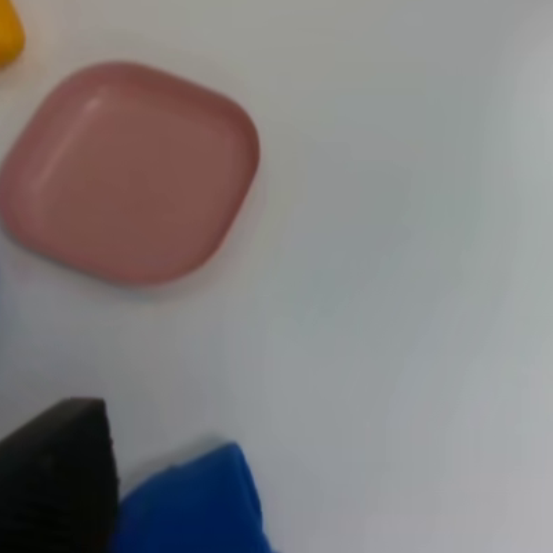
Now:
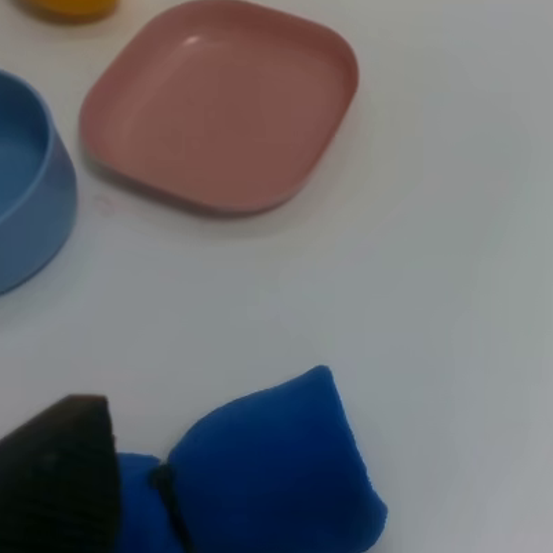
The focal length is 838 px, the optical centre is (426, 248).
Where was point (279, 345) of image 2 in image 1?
[190, 417]
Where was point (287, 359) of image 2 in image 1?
[198, 430]
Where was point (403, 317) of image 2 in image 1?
[299, 388]
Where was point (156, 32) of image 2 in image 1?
[61, 96]
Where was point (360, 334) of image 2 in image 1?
[262, 405]
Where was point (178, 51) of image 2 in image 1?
[84, 113]
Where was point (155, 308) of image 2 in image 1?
[77, 383]
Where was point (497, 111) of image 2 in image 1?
[387, 177]
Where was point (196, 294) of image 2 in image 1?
[114, 369]
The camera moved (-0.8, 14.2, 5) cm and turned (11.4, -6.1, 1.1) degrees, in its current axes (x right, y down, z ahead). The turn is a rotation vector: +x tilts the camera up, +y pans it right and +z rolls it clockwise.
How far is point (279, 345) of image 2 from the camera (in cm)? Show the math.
In image 1: (190, 417)
Lens distortion: small
With the camera's turn undone = (190, 417) rotated by (-11.4, 6.1, -1.1) degrees = (277, 598)
Parallax in y = 598 − 345 = 253 px
Pixels from centre = 598 − 248 = 350 px
Depth = (focal length × move down − pixels from centre × move ahead) / parallax = (838 × 14.2 − 350 × 5) / 253 = (11899.6 − 1750) / 253 = 10149.6 / 253 = 40.1 cm
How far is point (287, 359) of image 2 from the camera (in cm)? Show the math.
In image 1: (198, 430)
Lens distortion: small
With the camera's turn undone = (198, 430) rotated by (-11.4, 6.1, -1.1) degrees = (285, 612)
Parallax in y = 612 − 359 = 253 px
Pixels from centre = 612 − 248 = 364 px
Depth = (focal length × move down − pixels from centre × move ahead) / parallax = (838 × 14.2 − 364 × 5) / 253 = (11899.6 − 1820) / 253 = 10079.6 / 253 = 39.8 cm
